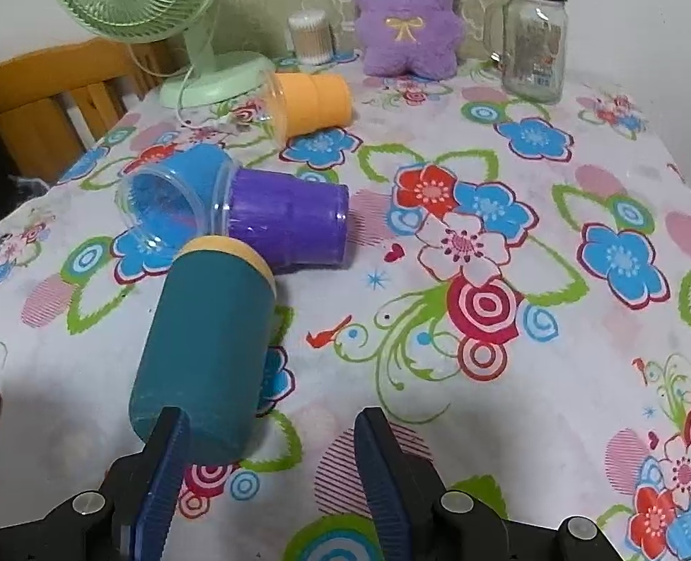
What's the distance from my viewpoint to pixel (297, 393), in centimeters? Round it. Looks like 23 centimetres.
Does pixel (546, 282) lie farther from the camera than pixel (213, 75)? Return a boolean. False
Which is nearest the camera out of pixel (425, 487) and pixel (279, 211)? Should be pixel (425, 487).
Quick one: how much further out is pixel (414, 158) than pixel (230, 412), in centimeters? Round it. By about 20 centimetres.
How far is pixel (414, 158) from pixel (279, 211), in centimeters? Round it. Roughly 18 centimetres in a straight line.
